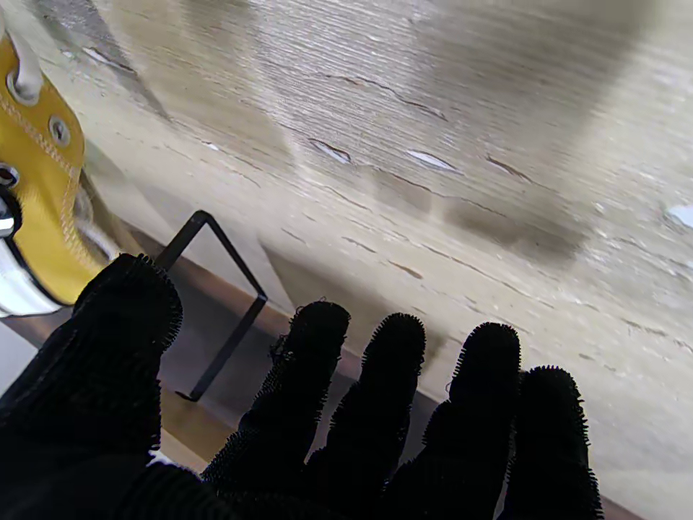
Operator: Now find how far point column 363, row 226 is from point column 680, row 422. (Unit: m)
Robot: 0.174
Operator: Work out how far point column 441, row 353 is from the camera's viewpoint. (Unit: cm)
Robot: 30.1
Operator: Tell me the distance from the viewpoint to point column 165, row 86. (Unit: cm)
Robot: 18.6
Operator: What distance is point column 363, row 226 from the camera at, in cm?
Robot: 20.0
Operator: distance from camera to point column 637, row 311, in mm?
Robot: 144
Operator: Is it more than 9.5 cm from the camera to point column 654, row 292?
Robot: Yep
